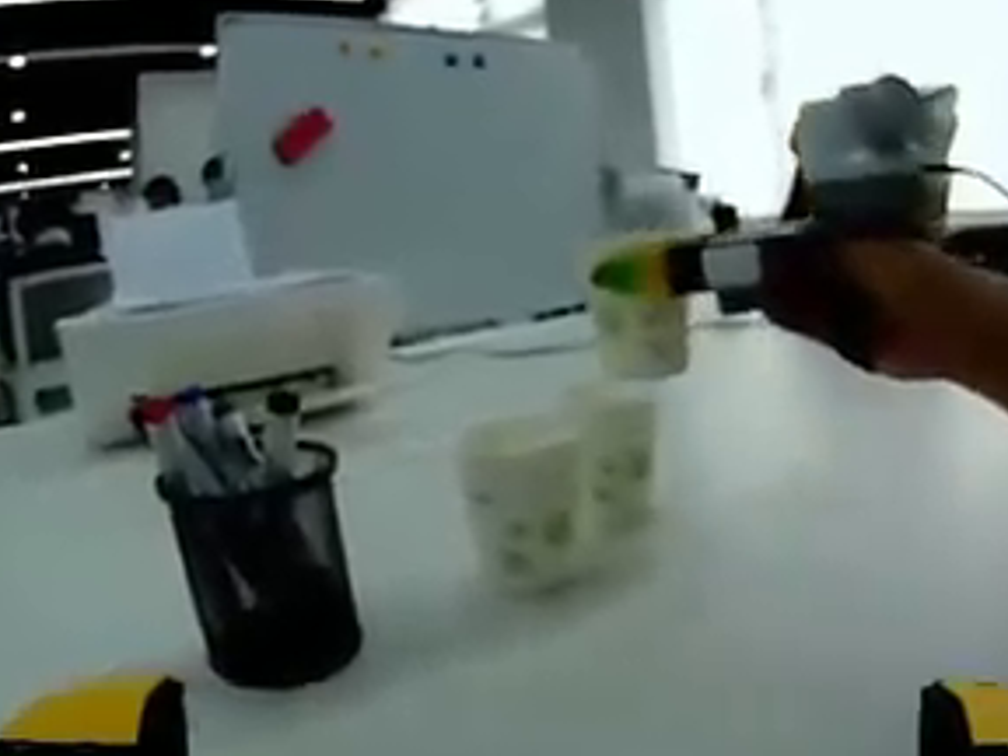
Which object, the whiteboard at <453, 173> or the white paper cup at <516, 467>, has the smaller real-world dimensions? -> the white paper cup
In the wrist camera image, does the pen holder at <267, 558> need to be moved right or left to be at the white paper cup? -> right
With the whiteboard at <453, 173> as the destination, does the pen holder at <267, 558> travel closer to the camera or farther from the camera? -> farther
Tell me whether the white paper cup has to head closer to the camera or farther from the camera to reach the whiteboard at <453, 173>. -> farther
Tell me whether the pen holder at <267, 558> needs to go down or up in the image to reach the whiteboard at <453, 173>. -> up
Which way, up or down in the image, would the white paper cup have to slide to end up at the whiteboard at <453, 173>? -> up
